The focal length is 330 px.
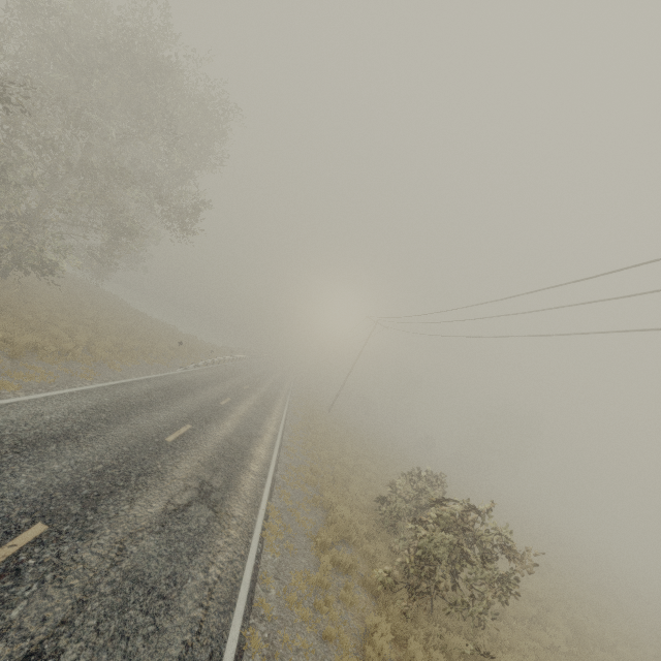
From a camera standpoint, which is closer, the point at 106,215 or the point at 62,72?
the point at 62,72

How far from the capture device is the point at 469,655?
805 cm

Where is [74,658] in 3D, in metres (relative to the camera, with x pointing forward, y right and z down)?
(4.01, -3.10, 3.98)

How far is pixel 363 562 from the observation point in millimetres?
10383

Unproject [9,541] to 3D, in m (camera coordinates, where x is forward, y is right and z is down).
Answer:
(4.93, -4.78, 3.15)

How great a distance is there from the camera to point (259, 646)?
5.71m

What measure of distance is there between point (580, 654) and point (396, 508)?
702 centimetres

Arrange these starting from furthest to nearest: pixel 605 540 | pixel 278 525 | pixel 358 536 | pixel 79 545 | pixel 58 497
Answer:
pixel 605 540 → pixel 358 536 → pixel 278 525 → pixel 58 497 → pixel 79 545

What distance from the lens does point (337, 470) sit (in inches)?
663

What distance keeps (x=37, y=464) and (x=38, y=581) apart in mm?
2977

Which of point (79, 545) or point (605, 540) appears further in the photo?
point (605, 540)

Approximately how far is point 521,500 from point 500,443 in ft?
31.7

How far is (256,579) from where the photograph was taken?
7129mm

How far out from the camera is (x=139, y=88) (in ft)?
55.7

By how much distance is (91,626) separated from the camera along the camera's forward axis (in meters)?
4.43

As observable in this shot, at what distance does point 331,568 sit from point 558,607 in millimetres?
12891

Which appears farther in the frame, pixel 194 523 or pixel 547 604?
pixel 547 604

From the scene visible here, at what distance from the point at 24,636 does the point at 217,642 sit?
8.49 ft

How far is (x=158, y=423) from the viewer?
453 inches

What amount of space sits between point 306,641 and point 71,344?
14104 mm

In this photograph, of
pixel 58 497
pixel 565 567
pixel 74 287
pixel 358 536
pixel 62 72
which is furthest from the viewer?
pixel 74 287
